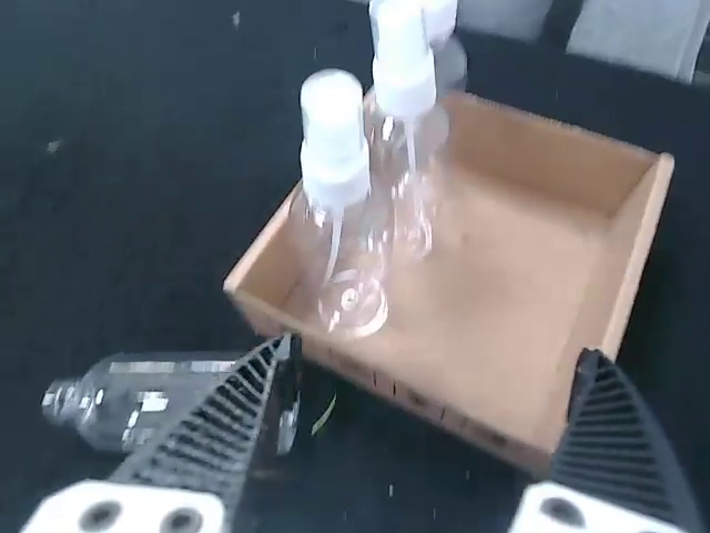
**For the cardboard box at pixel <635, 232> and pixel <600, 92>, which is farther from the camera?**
Of the two, the cardboard box at pixel <635, 232> and pixel <600, 92>, the farther is pixel <600, 92>.

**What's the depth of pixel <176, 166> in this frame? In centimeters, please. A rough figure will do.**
Along the camera's viewing axis, pixel <176, 166> is 31 centimeters out.

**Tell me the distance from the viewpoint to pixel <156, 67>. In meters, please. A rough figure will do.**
From where the picture was taken, pixel <156, 67> is about 0.35 meters away.

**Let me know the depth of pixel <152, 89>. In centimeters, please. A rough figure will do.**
Pixel <152, 89> lies at roughly 34 centimeters from the camera.

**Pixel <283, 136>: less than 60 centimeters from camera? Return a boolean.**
true

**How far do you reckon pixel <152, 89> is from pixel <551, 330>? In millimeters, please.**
The real-world distance between pixel <152, 89> and pixel <551, 330> is approximately 289 millimeters.

